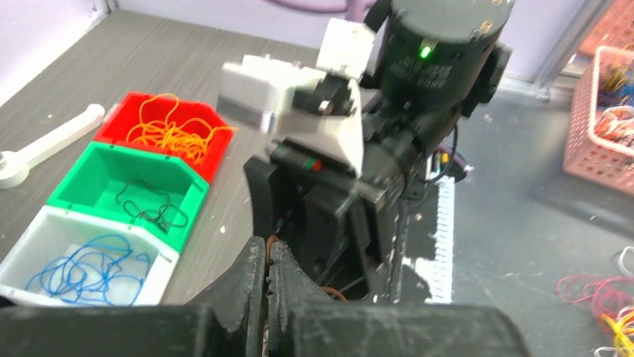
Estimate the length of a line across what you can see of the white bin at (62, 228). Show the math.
Actual span ≈ 18.7 cm
Edges: (11, 249), (165, 286)
Span in pixels = sqrt((165 - 11)^2 + (286 - 249)^2) = 158 px
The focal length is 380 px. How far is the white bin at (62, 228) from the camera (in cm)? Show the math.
Distance from the camera = focal length * actual span / span in pixels = 380 * 18.7 / 158 = 45.0 cm
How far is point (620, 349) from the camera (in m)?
0.459
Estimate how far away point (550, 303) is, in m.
0.494
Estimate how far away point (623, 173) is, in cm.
58.1
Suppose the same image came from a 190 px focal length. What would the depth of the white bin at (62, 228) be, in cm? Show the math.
Distance from the camera = focal length * actual span / span in pixels = 190 * 18.7 / 158 = 22.5 cm
